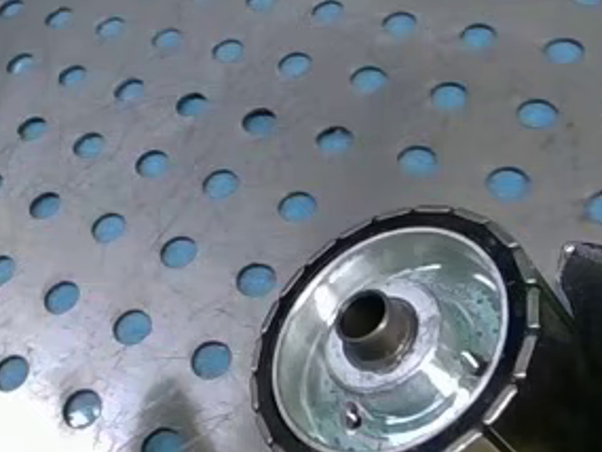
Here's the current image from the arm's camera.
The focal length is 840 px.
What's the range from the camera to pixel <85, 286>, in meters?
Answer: Roughly 0.145 meters.
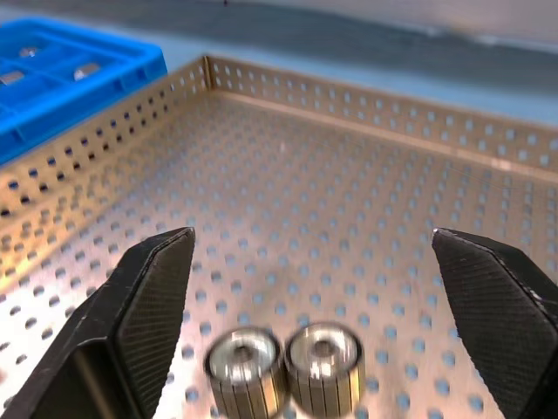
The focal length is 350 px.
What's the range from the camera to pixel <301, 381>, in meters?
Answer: Roughly 0.143 meters.
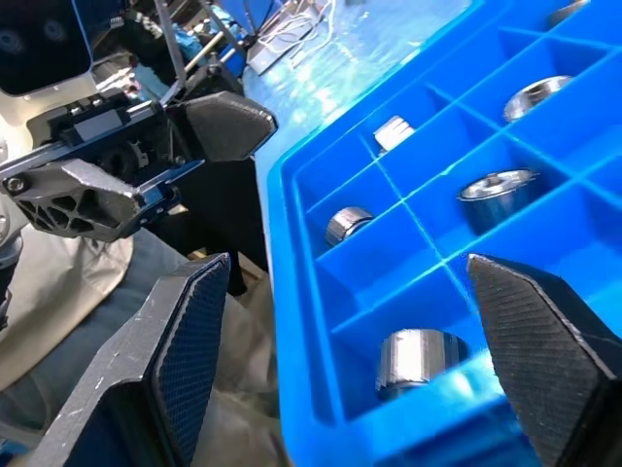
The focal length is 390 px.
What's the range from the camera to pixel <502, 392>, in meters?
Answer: Roughly 0.089 meters.
